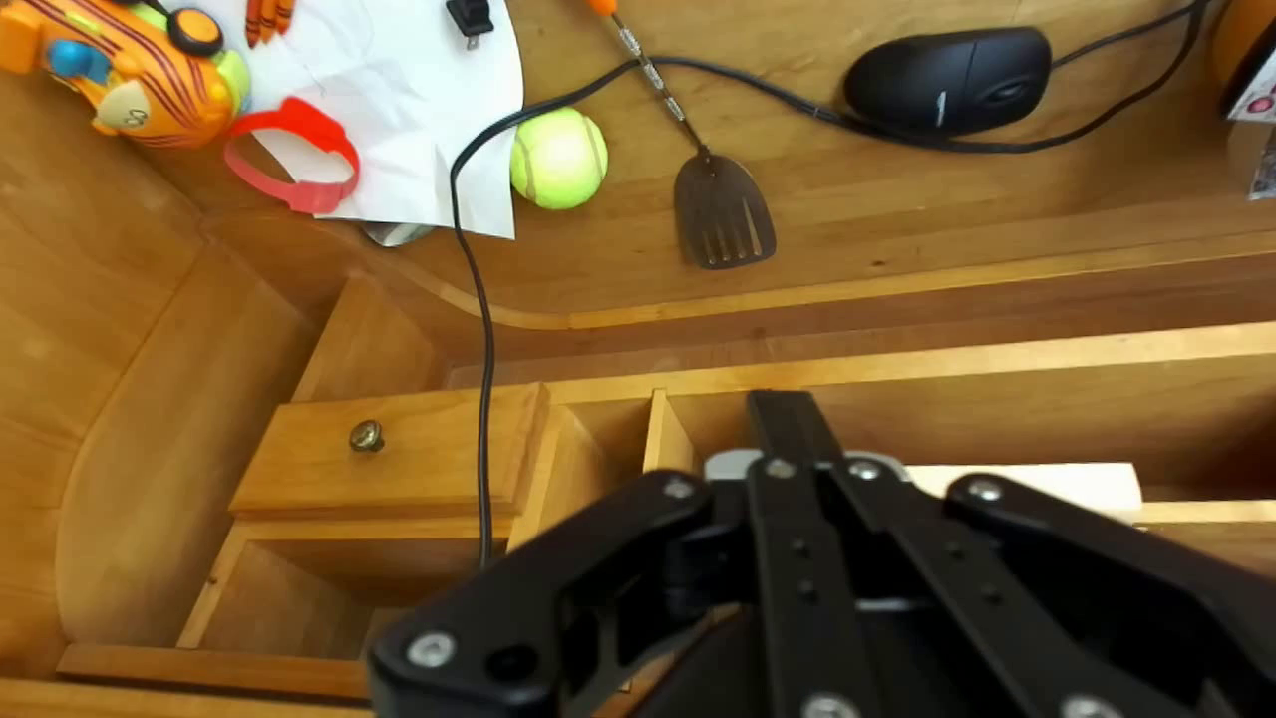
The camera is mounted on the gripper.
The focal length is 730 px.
If the camera pans steadily, which direction, left or right, makes the toy car drop out of view soonest? Answer: Right
Suppose this picture is shown in an ordinary, unmirrored preview. Does the toy car appear on the left or right side of the tennis ball? Answer: Left
